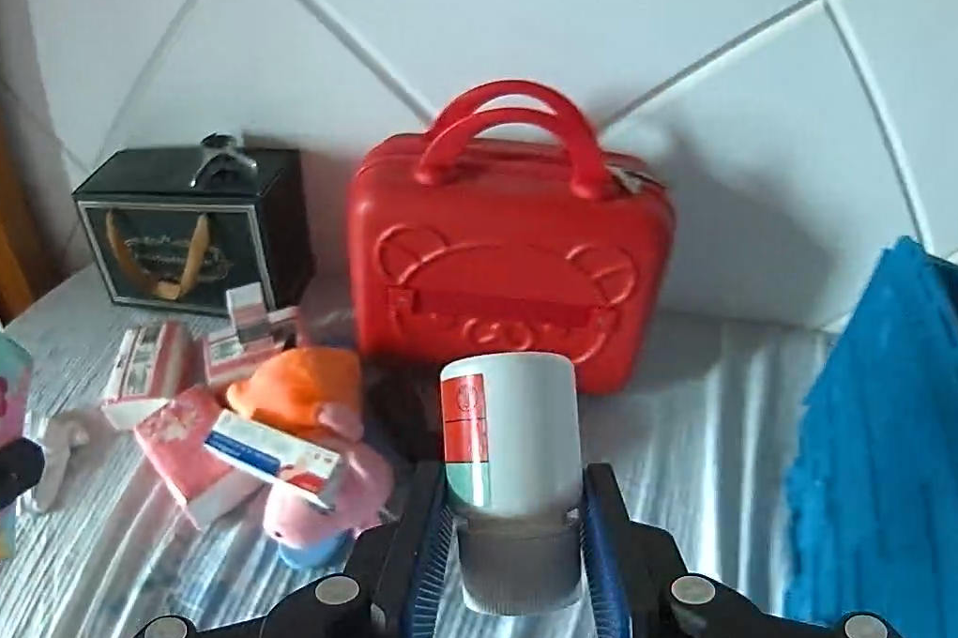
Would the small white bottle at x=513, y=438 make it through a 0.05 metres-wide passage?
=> Yes.
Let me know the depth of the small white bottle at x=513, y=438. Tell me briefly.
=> 0.112 metres.
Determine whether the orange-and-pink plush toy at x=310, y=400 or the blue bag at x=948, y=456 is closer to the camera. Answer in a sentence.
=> The blue bag is the nearer one.
